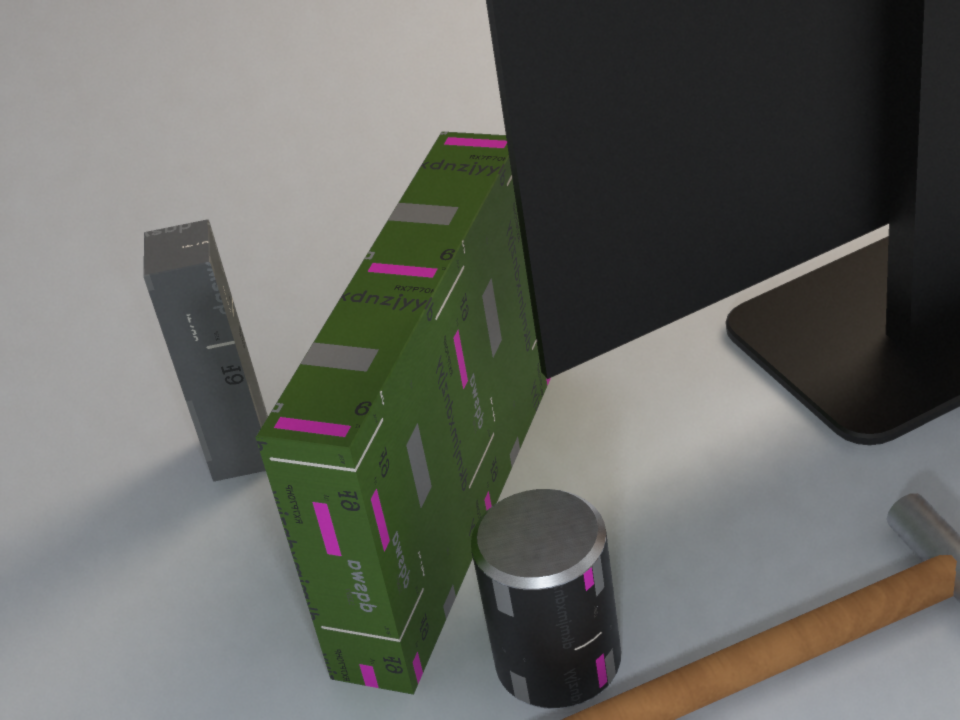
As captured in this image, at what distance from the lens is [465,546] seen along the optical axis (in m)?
0.991

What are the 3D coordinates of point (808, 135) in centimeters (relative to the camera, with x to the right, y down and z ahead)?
(19.9, -13.6, 96.8)

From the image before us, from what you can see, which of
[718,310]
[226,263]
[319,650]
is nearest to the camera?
[319,650]

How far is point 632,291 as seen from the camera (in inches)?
38.10

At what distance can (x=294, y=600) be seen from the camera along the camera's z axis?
1.002m

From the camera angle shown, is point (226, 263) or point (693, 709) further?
point (226, 263)

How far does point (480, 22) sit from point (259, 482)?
63.5 centimetres

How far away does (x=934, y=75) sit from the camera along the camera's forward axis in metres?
0.953

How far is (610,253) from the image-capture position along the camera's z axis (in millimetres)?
943

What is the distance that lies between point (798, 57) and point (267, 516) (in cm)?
45.1

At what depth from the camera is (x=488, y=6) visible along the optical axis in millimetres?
819

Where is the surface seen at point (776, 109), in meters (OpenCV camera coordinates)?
(0.175, -0.148, 0.944)

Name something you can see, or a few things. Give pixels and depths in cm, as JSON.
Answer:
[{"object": "can", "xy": [548, 597], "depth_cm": 84.5}]

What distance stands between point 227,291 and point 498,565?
30.1cm

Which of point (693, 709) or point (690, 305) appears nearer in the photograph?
point (693, 709)

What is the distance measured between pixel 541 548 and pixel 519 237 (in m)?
0.250

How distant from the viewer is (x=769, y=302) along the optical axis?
45.13 inches

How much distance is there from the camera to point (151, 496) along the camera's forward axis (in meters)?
1.094
